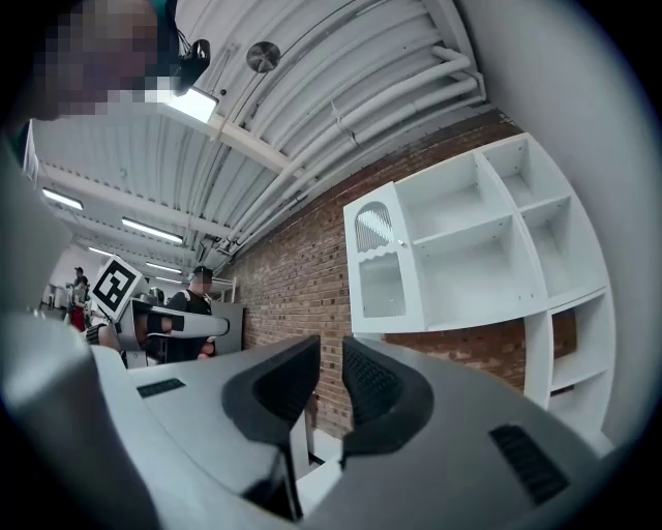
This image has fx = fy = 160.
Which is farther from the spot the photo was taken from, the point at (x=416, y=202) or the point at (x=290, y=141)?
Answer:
The point at (x=290, y=141)
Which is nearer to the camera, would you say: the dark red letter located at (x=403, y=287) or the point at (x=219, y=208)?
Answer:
I don't see a dark red letter.
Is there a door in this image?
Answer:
Yes
